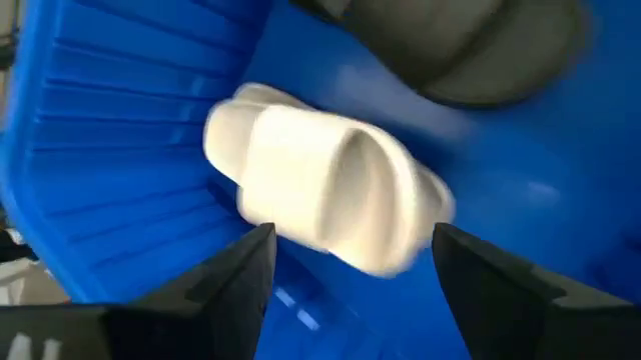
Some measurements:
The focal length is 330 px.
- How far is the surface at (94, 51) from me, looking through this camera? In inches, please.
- 9.8 in.
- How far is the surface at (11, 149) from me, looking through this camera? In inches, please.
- 10.1 in.
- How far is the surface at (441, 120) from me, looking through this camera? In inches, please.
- 11.6 in.
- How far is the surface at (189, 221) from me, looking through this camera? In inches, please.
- 13.3 in.
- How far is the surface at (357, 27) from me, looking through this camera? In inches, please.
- 8.4 in.
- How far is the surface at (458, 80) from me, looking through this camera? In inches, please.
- 8.4 in.
